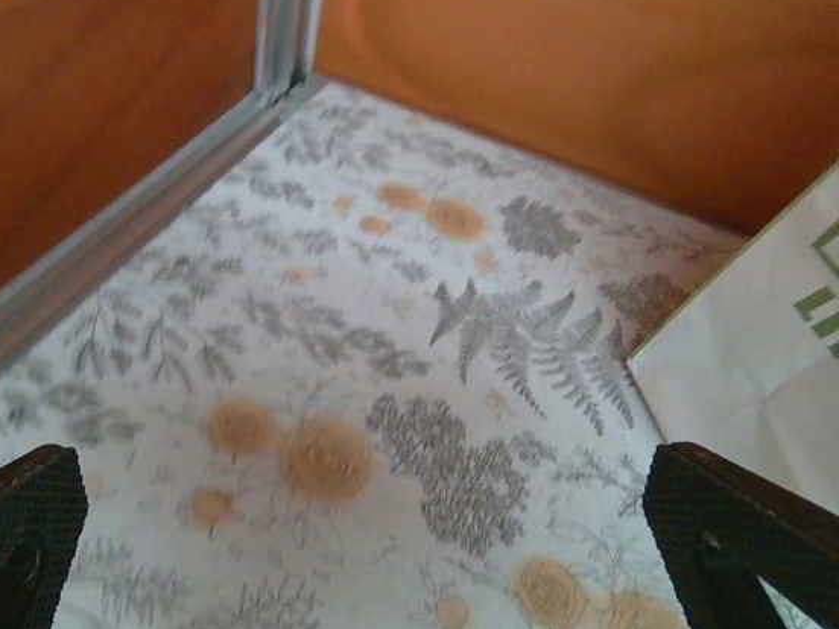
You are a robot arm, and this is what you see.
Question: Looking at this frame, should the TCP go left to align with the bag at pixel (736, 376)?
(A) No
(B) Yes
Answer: (A)

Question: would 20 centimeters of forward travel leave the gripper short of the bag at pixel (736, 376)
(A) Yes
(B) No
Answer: (B)

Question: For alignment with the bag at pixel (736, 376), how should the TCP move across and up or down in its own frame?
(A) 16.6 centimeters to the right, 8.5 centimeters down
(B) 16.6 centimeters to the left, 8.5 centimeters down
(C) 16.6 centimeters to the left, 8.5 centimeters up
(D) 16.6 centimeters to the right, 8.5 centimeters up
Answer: (A)

